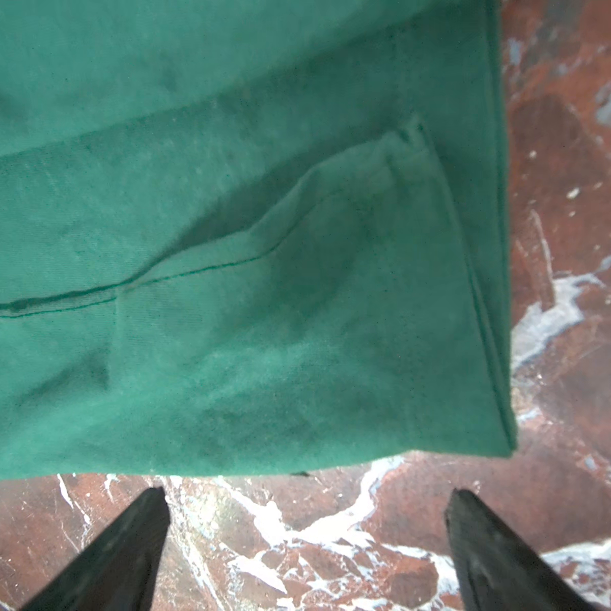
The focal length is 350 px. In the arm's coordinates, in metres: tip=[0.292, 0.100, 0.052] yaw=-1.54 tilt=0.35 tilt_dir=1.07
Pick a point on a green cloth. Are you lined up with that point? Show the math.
Green cloth: at (167, 221)
Going straight down, the gripper lands at: (327, 426)
Offset right in the picture ≈ -0.060 m
Offset up in the picture ≈ 0.067 m
Picture right, in the arm's axes = (cos(yaw), sin(yaw)) = (cos(-1.54), sin(-1.54)) = (0.031, -1.000)
Picture up, in the arm's axes = (-sin(yaw), cos(yaw)) = (1.000, 0.031)
Move = offset right × picture right + offset up × picture up = -0.060 × (0.031, -1.000) + 0.067 × (1.000, 0.031) = (0.065, 0.062) m
Goal = tip + move = (0.292, 0.100) + (0.065, 0.062) = (0.357, 0.162) m
Distance to move = √(0.065² + 0.062²) = 0.090 m
Lined up (within 0.02 m)? 0.090 ≥ 0.02, so no
